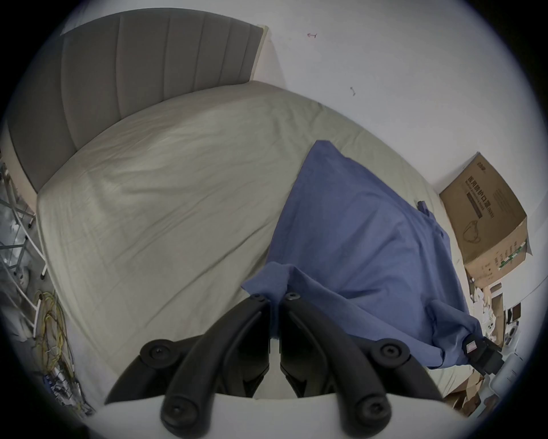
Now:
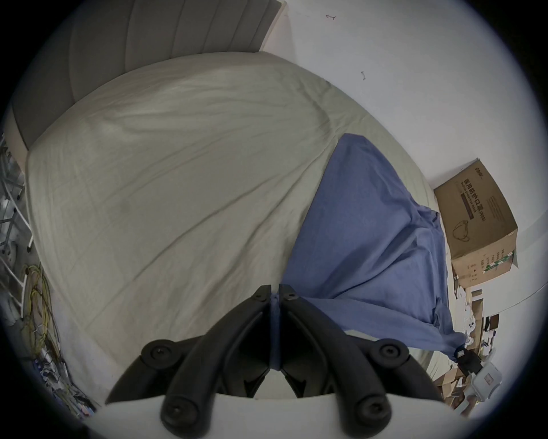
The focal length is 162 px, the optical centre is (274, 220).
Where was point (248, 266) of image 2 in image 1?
hidden
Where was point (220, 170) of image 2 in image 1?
[209, 228]
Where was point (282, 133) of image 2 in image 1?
[268, 178]
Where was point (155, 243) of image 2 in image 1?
[158, 298]
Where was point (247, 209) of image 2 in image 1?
[235, 265]
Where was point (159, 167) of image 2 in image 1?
[156, 228]
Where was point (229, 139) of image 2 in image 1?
[217, 193]
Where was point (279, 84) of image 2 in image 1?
[268, 118]
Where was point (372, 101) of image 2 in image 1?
[366, 116]
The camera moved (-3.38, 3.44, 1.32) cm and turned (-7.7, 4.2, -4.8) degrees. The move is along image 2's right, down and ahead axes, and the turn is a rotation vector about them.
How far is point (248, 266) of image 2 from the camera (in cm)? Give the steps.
Match in image 1: hidden, so can't triangulate
Depth ≈ 14.6 cm
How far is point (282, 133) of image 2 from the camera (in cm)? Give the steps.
Match in image 1: (268, 178)
Lens distortion: too large to triangulate
Depth ≈ 24.0 cm
